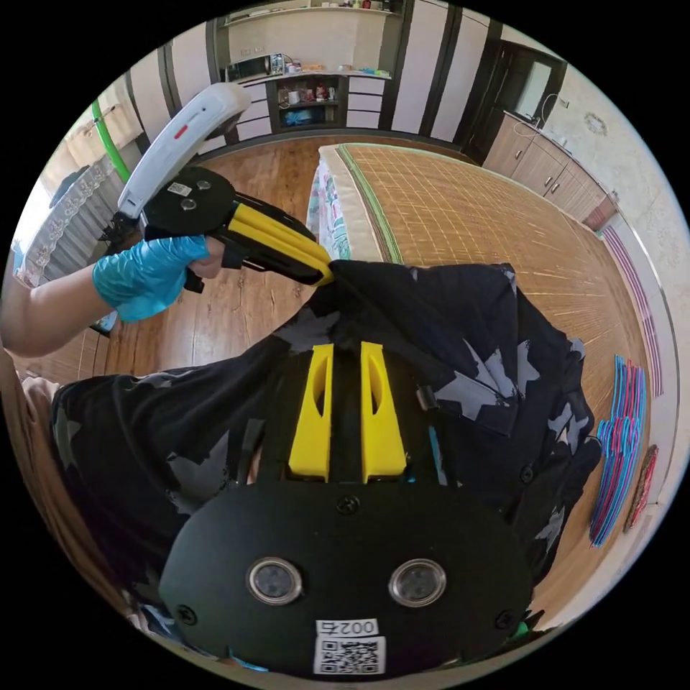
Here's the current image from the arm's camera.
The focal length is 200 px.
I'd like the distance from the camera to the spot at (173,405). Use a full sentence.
Relative to the camera, the spot at (173,405) sits at a depth of 14.8 cm.
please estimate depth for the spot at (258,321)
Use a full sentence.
The picture puts the spot at (258,321) at a depth of 84.0 cm.
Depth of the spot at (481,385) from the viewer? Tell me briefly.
The spot at (481,385) is at a depth of 17.2 cm.
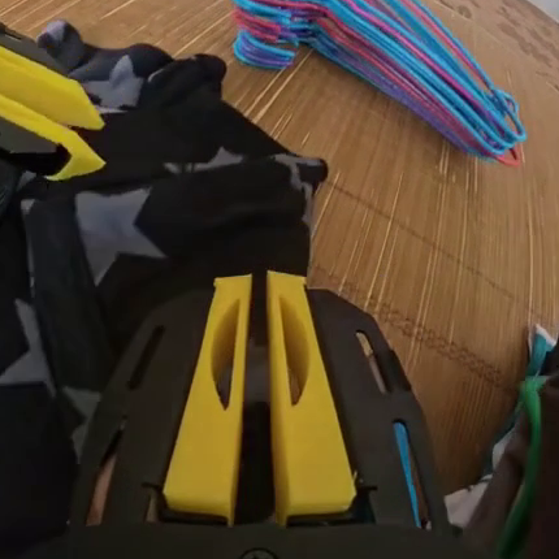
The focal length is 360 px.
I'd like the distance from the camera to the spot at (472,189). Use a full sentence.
Relative to the camera, the spot at (472,189) sits at a depth of 40.7 cm.
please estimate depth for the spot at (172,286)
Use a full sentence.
The picture puts the spot at (172,286) at a depth of 23.7 cm.
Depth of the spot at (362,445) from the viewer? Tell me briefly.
The spot at (362,445) is at a depth of 6.8 cm.
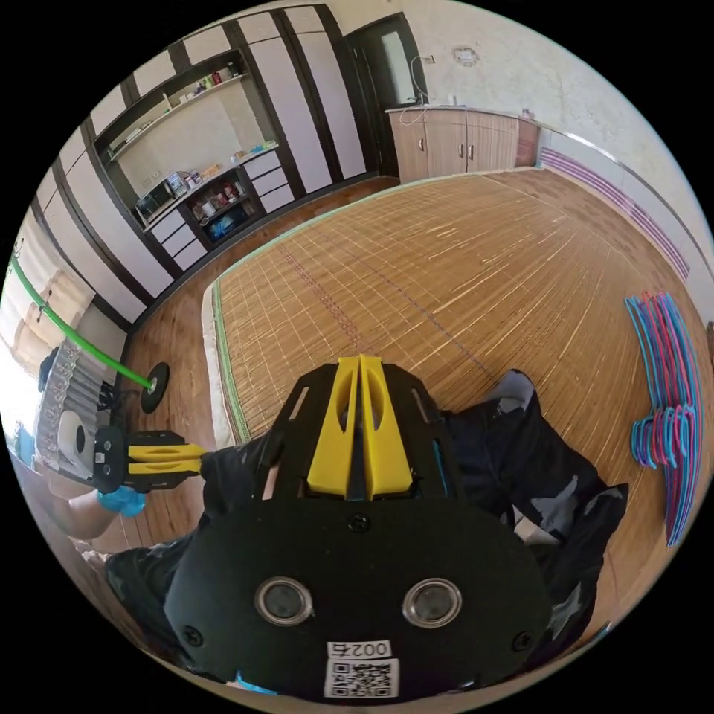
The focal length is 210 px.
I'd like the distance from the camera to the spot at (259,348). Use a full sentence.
Relative to the camera, the spot at (259,348) sits at a depth of 30.3 cm.
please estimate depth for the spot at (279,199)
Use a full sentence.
The picture puts the spot at (279,199) at a depth of 195.0 cm.
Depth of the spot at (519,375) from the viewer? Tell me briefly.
The spot at (519,375) is at a depth of 18.5 cm.
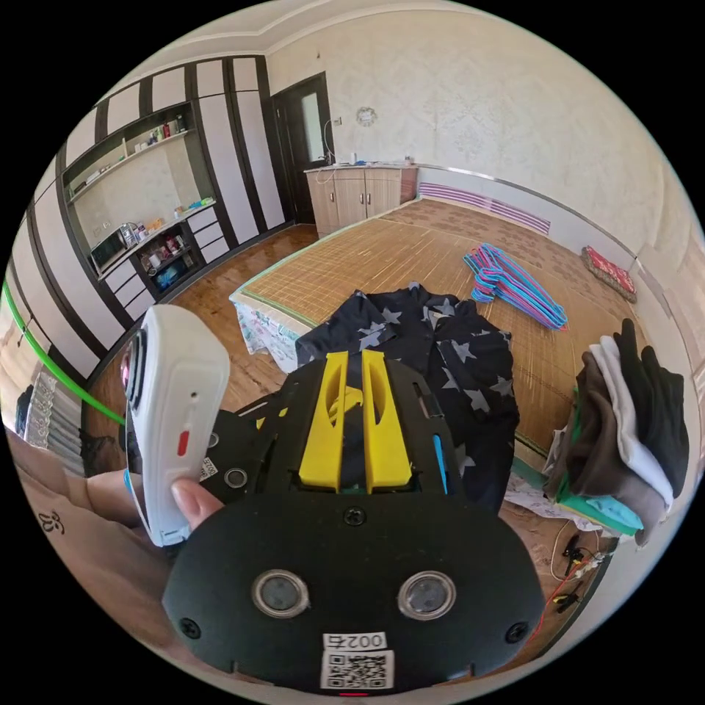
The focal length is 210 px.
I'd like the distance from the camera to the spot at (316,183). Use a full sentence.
Relative to the camera, the spot at (316,183) sits at a depth of 180.9 cm.
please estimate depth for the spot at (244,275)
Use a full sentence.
The picture puts the spot at (244,275) at a depth of 204.3 cm.
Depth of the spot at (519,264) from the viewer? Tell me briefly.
The spot at (519,264) is at a depth of 84.0 cm.
